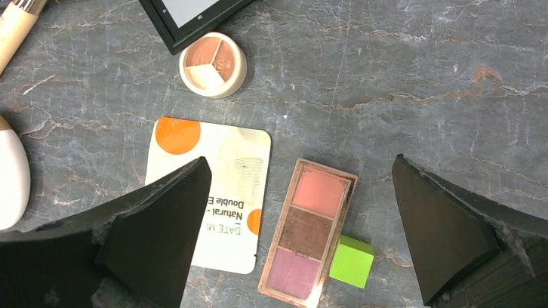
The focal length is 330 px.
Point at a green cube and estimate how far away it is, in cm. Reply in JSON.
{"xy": [353, 258], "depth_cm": 22.1}
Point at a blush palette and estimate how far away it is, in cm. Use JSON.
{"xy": [322, 186], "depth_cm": 24.3}
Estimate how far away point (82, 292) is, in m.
0.06
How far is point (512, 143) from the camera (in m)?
0.24
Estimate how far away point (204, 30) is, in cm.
24.3
